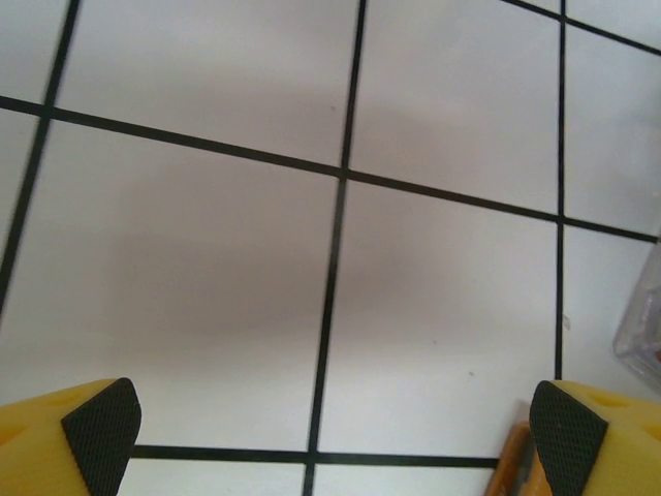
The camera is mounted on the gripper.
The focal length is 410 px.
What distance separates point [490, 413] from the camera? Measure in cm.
It's roughly 15.5 cm from the lens.

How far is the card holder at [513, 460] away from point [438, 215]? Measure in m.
About 0.098 m apart.

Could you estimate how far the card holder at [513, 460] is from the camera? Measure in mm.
Approximately 154 mm.

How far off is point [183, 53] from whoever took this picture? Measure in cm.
14.4 cm from the camera.

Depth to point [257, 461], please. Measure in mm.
Approximately 131 mm.

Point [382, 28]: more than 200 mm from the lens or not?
No

